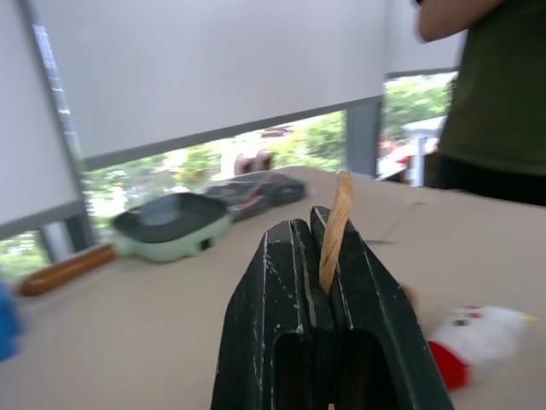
Q: farther from camera: point (426,348) or point (199,192)?
A: Point (199,192).
Q: Which lies at the greater depth: point (242,155) or point (255,260)?
A: Point (242,155).
Q: is point (468,151) further away than 0.38 m from cam
Write 1 for yes and 0 for no.
A: 1
Q: what's the real distance point (468,151) to point (198,131)
Answer in metres. Round it.
A: 0.69 m.
Q: Estimate how far from the lens point (444,125) is. Answer in metres. Round it.
A: 0.89 m.
